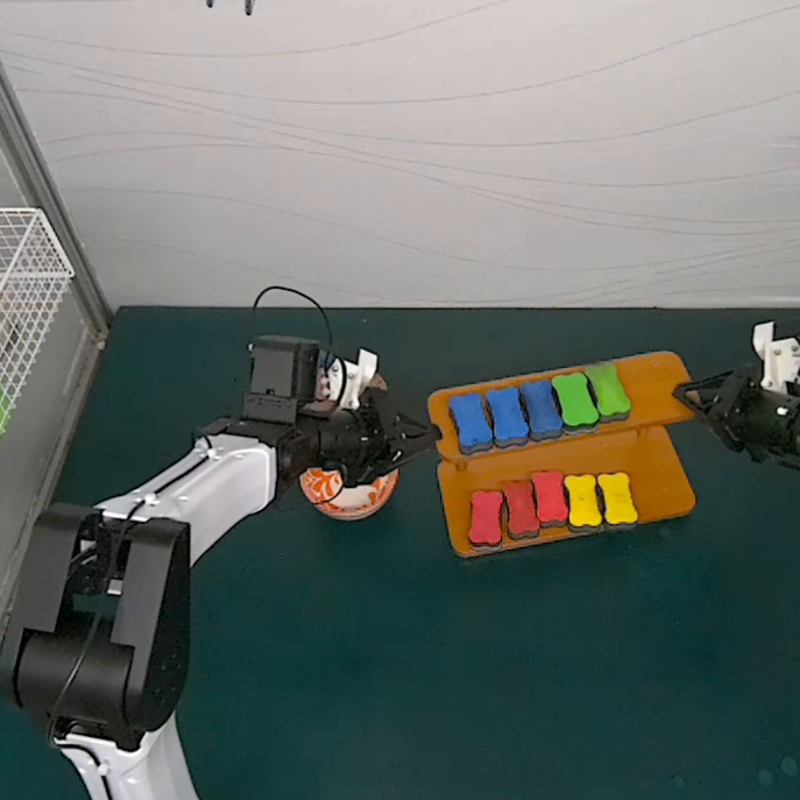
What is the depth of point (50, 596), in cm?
51.0
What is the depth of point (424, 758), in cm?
85.1
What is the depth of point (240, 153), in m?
1.06
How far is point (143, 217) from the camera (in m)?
1.14
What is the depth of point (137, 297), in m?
1.23
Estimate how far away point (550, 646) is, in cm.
91.9
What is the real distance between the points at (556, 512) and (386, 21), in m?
0.58
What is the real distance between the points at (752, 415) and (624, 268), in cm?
42.5
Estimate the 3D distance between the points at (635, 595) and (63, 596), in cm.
64.7
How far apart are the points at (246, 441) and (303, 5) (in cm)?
49.8
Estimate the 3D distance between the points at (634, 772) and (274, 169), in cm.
80.8
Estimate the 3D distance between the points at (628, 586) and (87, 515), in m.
0.63
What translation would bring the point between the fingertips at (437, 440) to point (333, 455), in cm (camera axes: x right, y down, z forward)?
-9.6, 0.9, -9.8
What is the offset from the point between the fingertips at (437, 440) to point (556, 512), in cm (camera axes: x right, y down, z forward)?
13.5, 8.8, 6.7
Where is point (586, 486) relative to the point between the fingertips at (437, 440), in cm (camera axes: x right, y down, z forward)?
17.4, 5.9, 9.1
